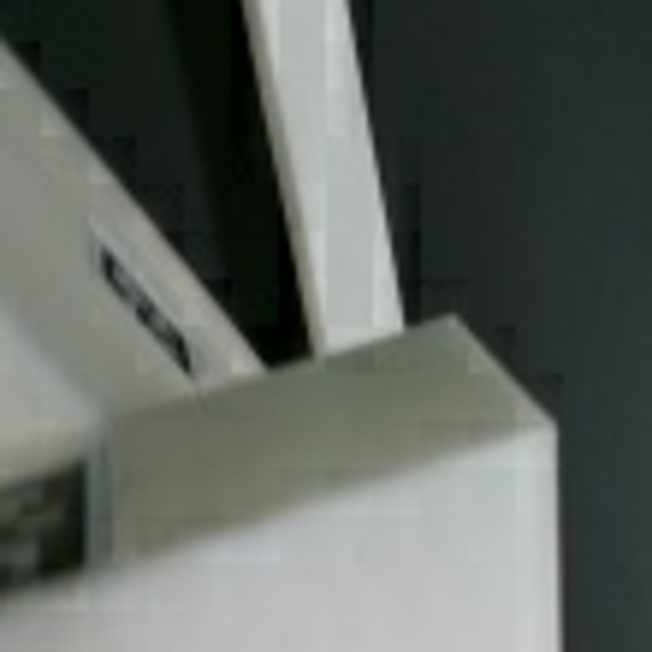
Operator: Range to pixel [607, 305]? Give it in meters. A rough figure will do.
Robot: 0.29 meters.
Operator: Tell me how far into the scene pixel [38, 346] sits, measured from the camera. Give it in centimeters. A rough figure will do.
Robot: 12 centimeters.
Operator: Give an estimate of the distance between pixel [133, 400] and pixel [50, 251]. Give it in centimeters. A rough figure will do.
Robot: 3 centimeters.
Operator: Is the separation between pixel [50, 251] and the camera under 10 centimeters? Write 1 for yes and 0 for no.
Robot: 0
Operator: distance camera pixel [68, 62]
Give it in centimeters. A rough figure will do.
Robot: 24 centimeters.
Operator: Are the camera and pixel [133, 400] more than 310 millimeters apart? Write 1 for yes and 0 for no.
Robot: 0
